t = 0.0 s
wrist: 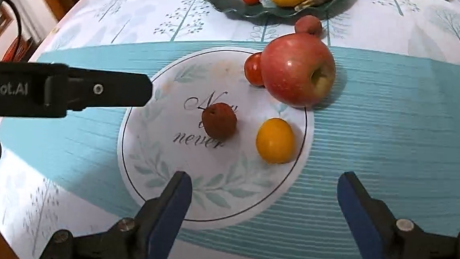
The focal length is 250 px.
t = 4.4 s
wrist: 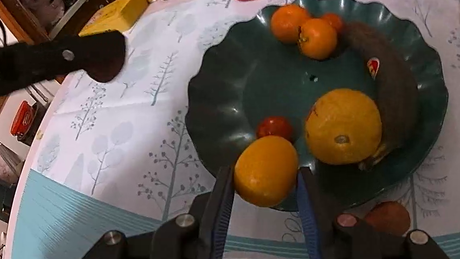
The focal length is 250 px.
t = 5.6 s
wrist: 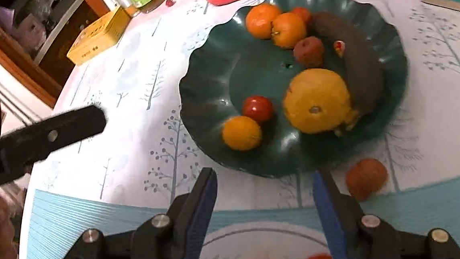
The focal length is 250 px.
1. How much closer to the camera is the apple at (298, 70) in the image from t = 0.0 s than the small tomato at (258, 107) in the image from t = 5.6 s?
0.032 m
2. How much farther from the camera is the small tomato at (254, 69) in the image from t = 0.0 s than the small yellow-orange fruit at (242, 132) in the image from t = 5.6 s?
0.031 m
